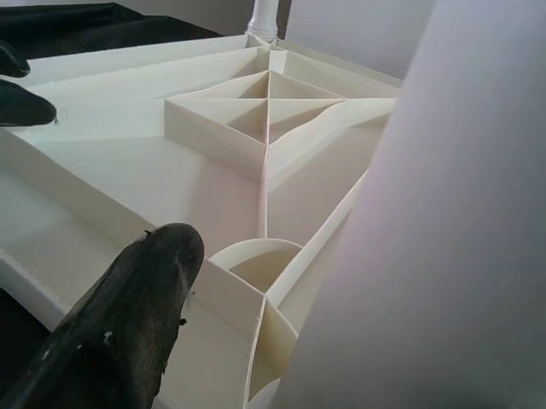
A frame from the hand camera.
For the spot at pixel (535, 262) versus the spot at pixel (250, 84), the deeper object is the spot at pixel (250, 84).
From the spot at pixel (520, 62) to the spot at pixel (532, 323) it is 67 millimeters.
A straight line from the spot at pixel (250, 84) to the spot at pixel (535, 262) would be 326 millimeters long.
